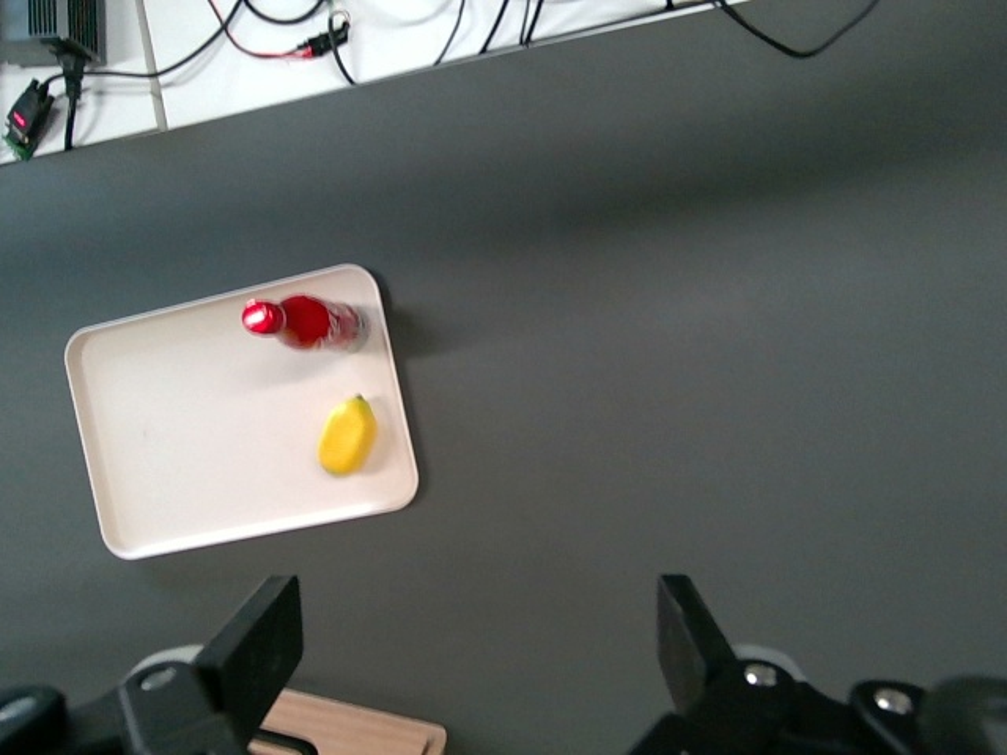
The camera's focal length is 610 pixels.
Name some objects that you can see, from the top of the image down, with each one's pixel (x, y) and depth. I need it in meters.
- red bottle: [302, 321]; 0.507 m
- white rectangular tray: [197, 430]; 0.672 m
- yellow mango: [346, 441]; 0.617 m

